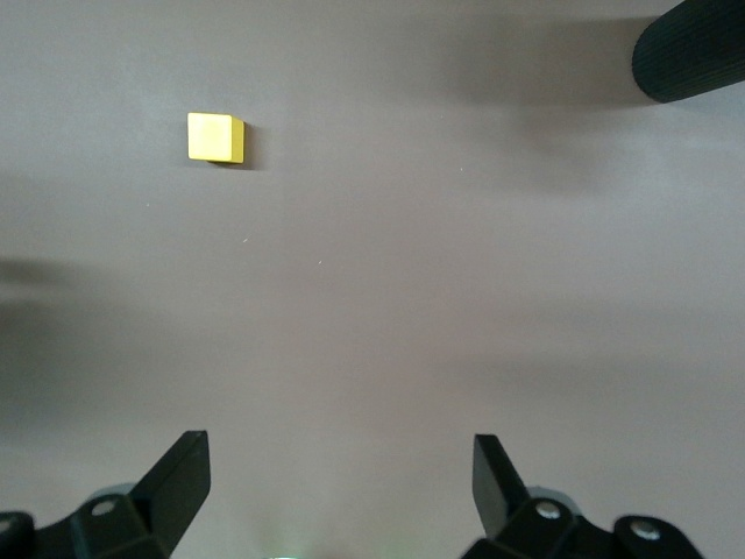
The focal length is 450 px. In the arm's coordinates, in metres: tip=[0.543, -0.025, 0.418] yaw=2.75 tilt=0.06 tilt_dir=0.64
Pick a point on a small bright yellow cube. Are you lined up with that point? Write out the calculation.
Small bright yellow cube: at (215, 134)
Where the gripper would land: (374, 272)
Error right in the image ~ -0.175 m
Error up in the image ~ 0.165 m
Image right, in the arm's axes = (cos(yaw), sin(yaw)) = (cos(2.75), sin(2.75)) = (-0.924, 0.382)
Image up, in the arm's axes = (-sin(yaw), cos(yaw)) = (-0.382, -0.924)
Move = error right * image right + error up * image up = -0.175 * (-0.924, 0.382) + 0.165 * (-0.382, -0.924) = (0.099, -0.219) m
Goal = tip + move = (0.543, -0.025) + (0.099, -0.219) = (0.642, -0.244) m
Distance to move = sqrt(0.099**2 + (-0.219)**2) = 0.240 m
Lined up (within 0.02 m)? 0.240 >= 0.02, so no
